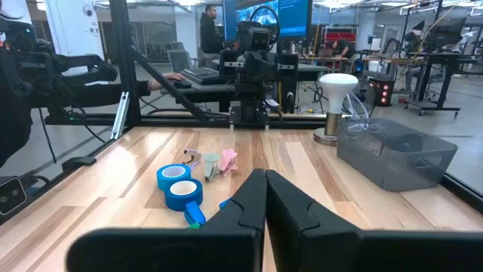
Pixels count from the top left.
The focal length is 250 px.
is the blue clip at (193,214) left of your jaws? Reply YES or NO. YES
Determine whether the blue clip at (193,214) is down or up from the tape roll at (173,173) in the image. down
Would moving right or moving left take the gripper away from the tape roll at (173,173)? right
